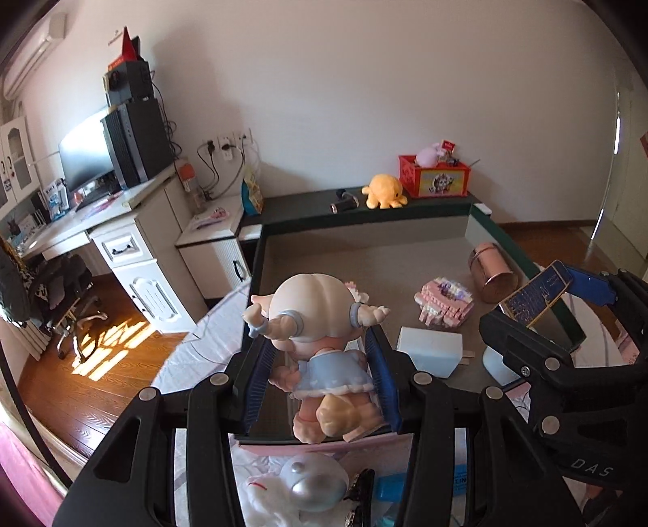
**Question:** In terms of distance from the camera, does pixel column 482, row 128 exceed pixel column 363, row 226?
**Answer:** yes

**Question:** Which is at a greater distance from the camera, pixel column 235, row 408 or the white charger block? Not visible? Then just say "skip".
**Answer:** the white charger block

